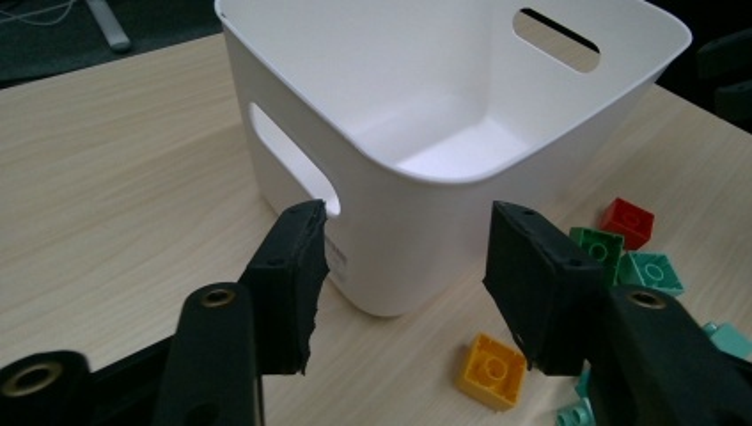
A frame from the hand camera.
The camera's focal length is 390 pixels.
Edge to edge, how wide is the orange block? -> roughly 3.5 cm
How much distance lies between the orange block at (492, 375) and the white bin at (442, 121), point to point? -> roughly 24.6 cm
